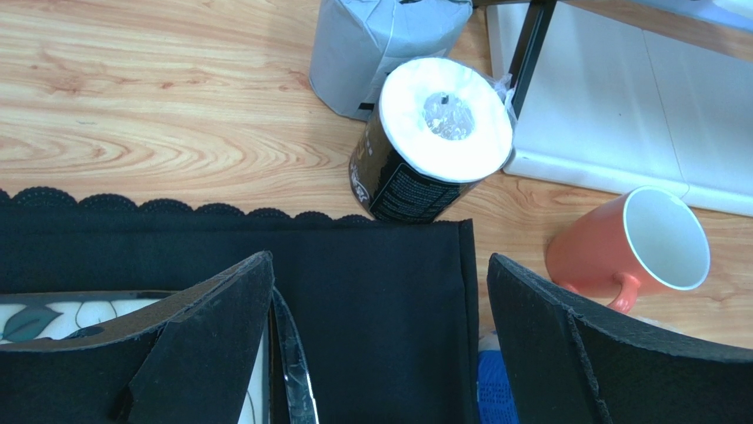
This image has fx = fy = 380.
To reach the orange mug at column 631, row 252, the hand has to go right.
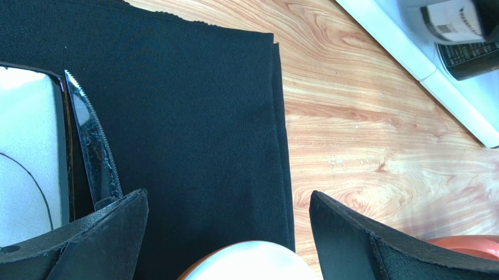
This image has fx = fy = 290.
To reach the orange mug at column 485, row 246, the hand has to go right.
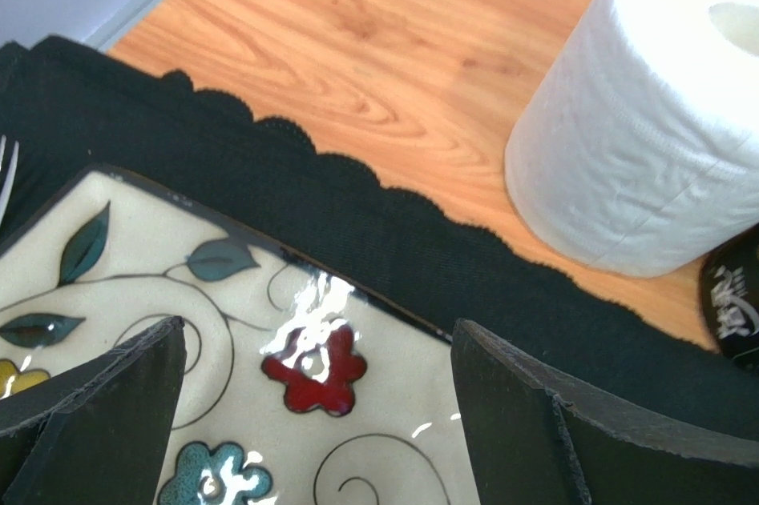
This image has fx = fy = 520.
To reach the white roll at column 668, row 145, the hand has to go right.
